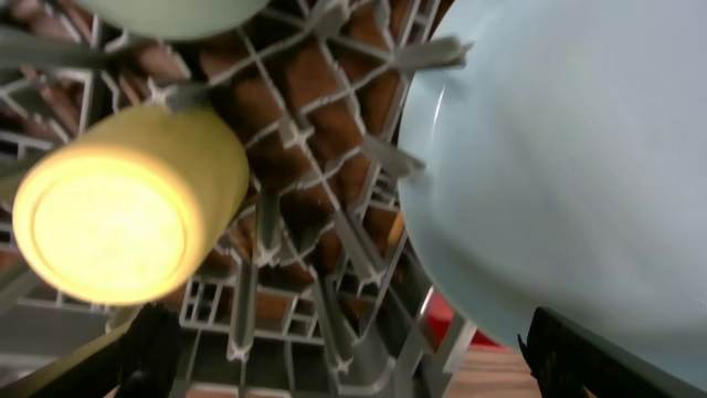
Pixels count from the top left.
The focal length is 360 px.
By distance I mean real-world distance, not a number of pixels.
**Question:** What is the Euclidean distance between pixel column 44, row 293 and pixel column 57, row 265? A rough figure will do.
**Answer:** 0.15 m

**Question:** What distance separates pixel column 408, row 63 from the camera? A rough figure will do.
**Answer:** 0.19 m

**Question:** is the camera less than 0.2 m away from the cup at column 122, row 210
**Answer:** yes

